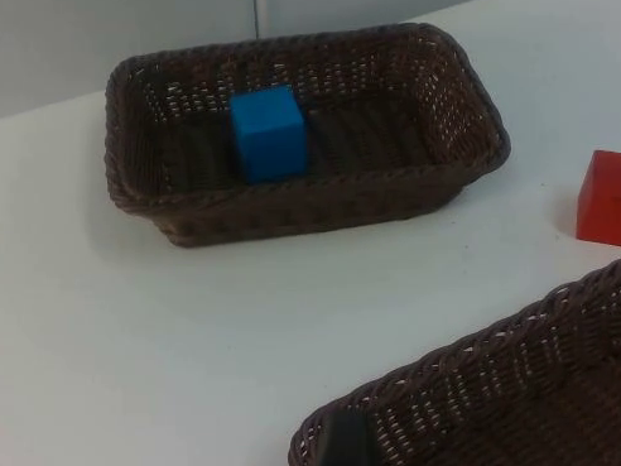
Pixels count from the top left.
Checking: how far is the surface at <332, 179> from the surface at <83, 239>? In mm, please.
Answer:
206 millimeters
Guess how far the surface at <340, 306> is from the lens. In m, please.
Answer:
0.55 meters
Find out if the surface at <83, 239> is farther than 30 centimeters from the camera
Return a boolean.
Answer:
true
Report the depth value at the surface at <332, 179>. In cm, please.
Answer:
55 centimeters
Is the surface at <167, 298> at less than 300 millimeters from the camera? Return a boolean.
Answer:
false
